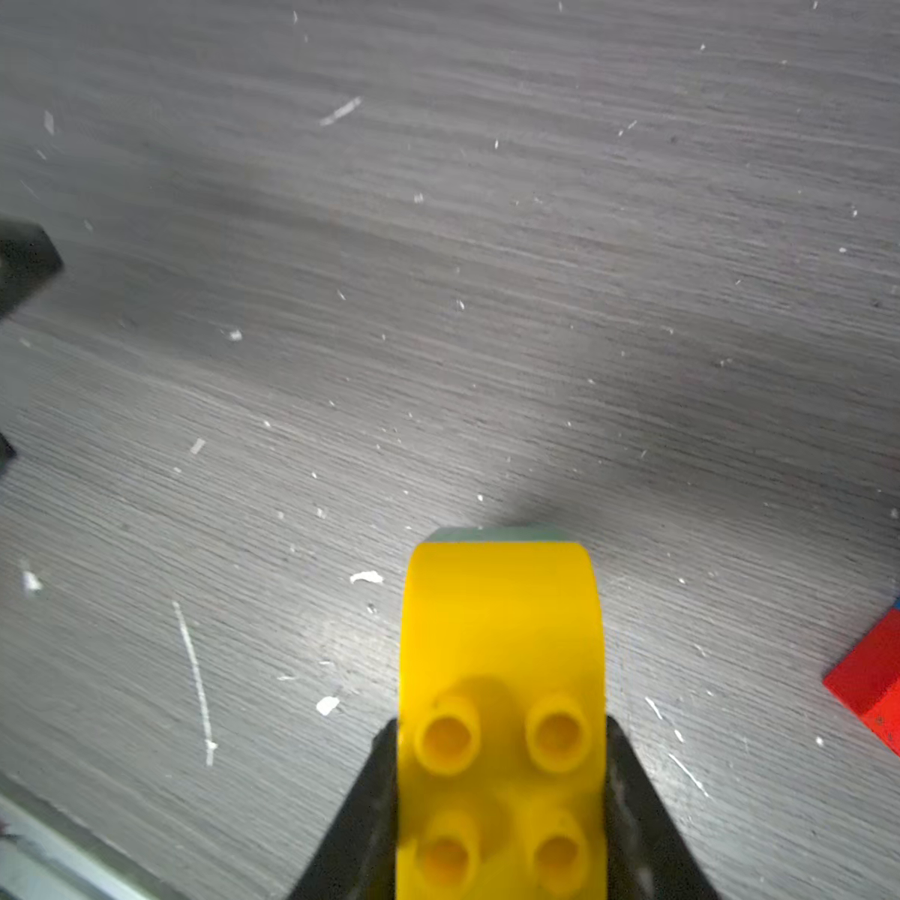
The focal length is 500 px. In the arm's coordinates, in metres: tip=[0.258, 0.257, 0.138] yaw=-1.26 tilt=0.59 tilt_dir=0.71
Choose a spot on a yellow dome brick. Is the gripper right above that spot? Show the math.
Yellow dome brick: pixel (504, 624)
Going straight down, the gripper lands at: (512, 741)
Error right in the picture ≈ 0.003 m
Error up in the picture ≈ 0.024 m
Picture right, in the arm's axes = (cos(yaw), sin(yaw)) = (cos(-1.26), sin(-1.26)) = (0.306, -0.952)
Picture up, in the arm's axes = (-sin(yaw), cos(yaw)) = (0.952, 0.306)
Move = error right × picture right + error up × picture up = 0.003 × (0.306, -0.952) + 0.024 × (0.952, 0.306) = (0.024, 0.004) m
Goal = tip + move = (0.258, 0.257) + (0.024, 0.004) = (0.282, 0.261) m
Distance to move = √(0.024² + 0.004²) = 0.024 m
Lined up (within 0.02 m)? 0.024 ≥ 0.02, so no
